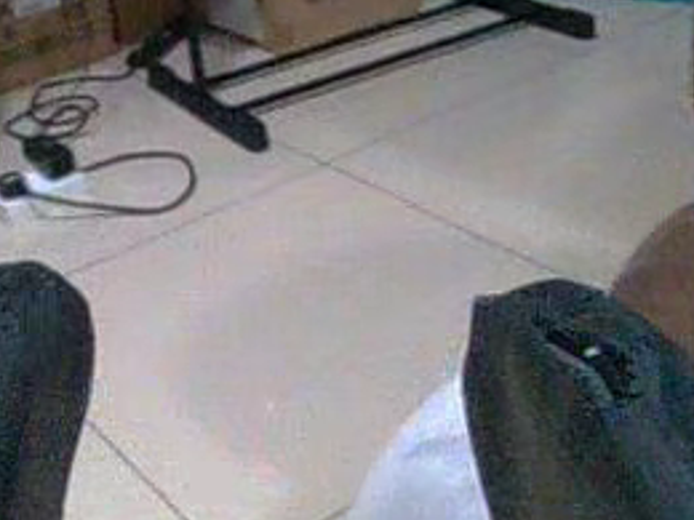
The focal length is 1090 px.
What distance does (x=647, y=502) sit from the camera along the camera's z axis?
7.1cm

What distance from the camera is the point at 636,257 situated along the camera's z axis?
690mm

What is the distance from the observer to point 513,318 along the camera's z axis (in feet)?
0.30

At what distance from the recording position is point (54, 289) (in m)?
0.10

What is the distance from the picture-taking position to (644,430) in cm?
7.3

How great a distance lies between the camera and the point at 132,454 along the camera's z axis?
42.77 inches

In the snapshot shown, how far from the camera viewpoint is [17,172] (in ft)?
5.00

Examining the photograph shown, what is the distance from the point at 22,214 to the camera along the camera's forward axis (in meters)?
1.53

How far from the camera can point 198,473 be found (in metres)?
1.06
